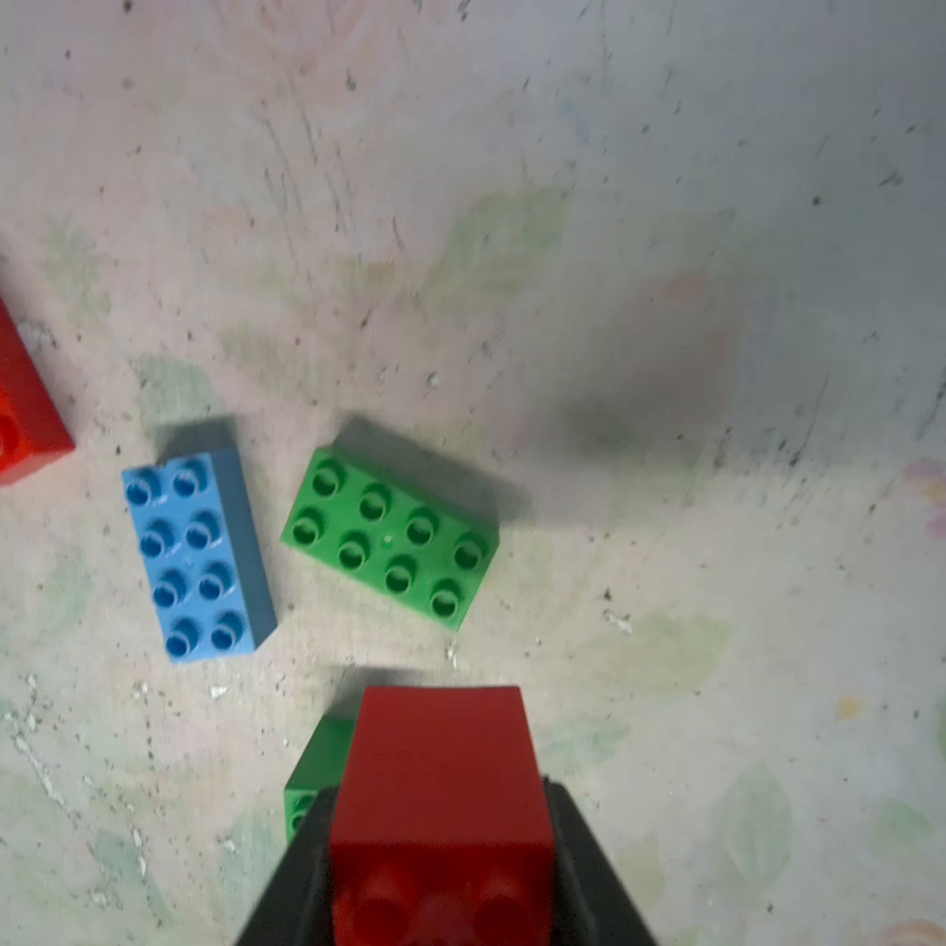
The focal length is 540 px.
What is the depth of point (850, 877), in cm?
19.3
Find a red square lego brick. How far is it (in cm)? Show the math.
Position in the image: (440, 828)
Edge pixels: (332, 825), (551, 825)
Apparent size = 551 - 332 = 219 px
Actual size ~ 3.0 cm
Depth = focal length * actual size / apparent size = 540 * 3.0 / 219 = 7.4 cm
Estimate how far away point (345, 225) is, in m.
0.180
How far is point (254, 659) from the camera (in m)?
0.207
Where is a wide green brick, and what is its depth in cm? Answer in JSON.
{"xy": [322, 764], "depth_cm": 18.2}
